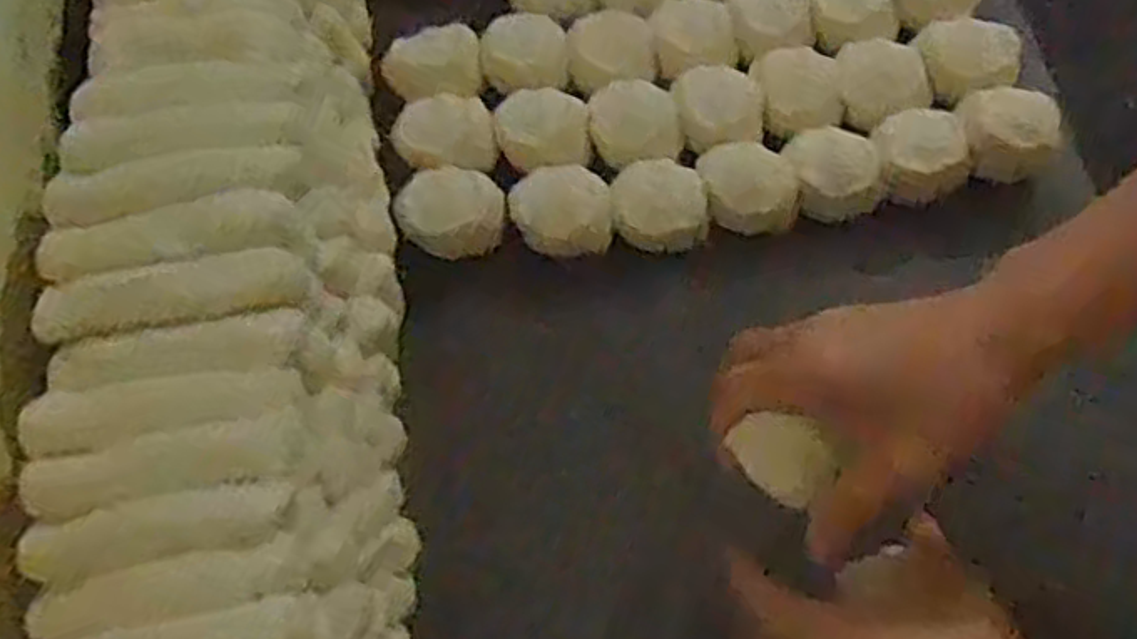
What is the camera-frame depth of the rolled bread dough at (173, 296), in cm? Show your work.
Opposite edges: (31, 319), (314, 274)
True span across the view: about 13.5 cm
Span in pixels = sqrt((314 - 31)^2 + (319 - 274)^2) = 287 px
Focal length: about 1020 px
Distance = focal length * true span / span in pixels = 1020 * 13.5 / 287 = 48.0 cm
